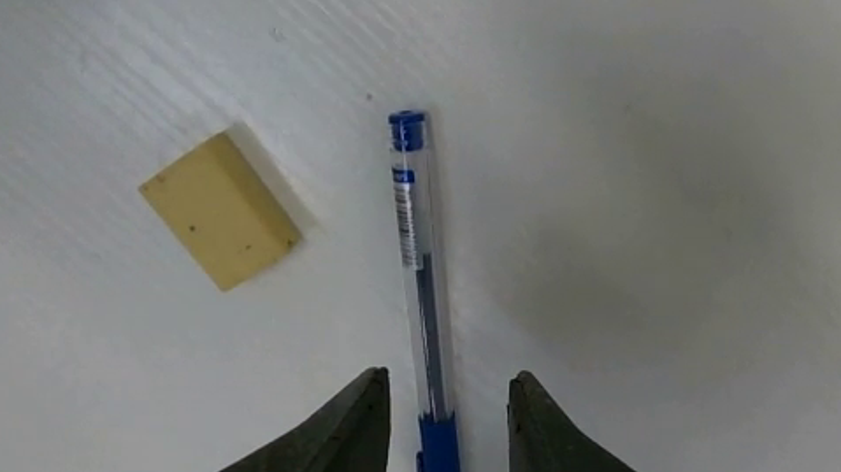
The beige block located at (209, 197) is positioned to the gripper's left.
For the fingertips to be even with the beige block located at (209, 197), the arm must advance 0.04 m.
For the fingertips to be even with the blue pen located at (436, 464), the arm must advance 0.01 m.
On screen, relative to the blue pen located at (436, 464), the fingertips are higher.
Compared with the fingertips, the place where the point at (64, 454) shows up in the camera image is lower.
